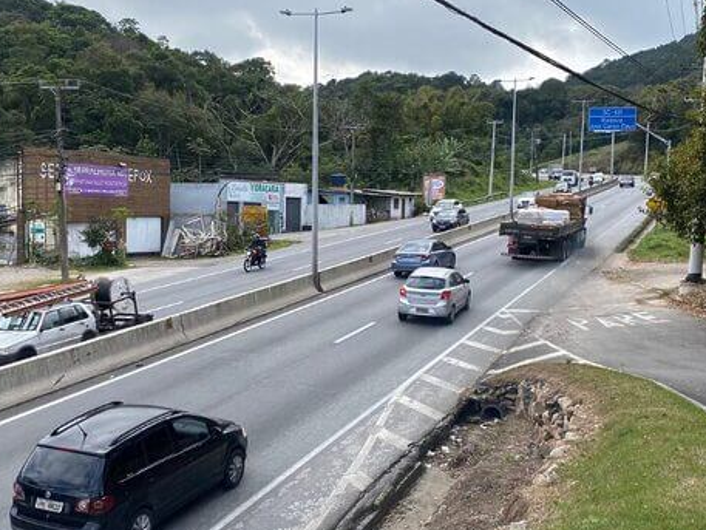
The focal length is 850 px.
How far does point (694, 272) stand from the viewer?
30508mm

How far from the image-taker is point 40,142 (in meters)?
75.0

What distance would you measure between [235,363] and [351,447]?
6.56 metres

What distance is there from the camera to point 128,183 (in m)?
53.4

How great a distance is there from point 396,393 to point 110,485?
28.7 ft

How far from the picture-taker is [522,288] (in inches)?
1266

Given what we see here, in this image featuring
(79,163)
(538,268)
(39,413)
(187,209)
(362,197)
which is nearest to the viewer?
(39,413)

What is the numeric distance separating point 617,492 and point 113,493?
596 centimetres

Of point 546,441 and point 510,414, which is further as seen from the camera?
point 510,414

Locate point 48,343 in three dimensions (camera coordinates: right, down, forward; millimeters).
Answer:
(-7306, 1894, 20293)

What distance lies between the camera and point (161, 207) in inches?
2224

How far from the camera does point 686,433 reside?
12.1 metres

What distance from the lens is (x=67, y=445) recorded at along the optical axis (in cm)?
1014

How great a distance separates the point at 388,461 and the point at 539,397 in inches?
175

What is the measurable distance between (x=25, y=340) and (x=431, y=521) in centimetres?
1202

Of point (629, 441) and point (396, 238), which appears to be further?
point (396, 238)

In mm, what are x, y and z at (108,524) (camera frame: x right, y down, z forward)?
(-2806, 2984, 9655)

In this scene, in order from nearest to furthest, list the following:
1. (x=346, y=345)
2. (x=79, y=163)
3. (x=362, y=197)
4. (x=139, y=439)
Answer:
(x=139, y=439)
(x=346, y=345)
(x=79, y=163)
(x=362, y=197)

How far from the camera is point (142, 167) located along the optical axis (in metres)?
54.8

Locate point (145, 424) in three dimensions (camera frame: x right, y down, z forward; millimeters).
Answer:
(-2677, 2059, 10906)

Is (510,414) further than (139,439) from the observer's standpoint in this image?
Yes

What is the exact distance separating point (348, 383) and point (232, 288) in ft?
58.4

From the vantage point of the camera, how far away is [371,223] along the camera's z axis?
73357mm
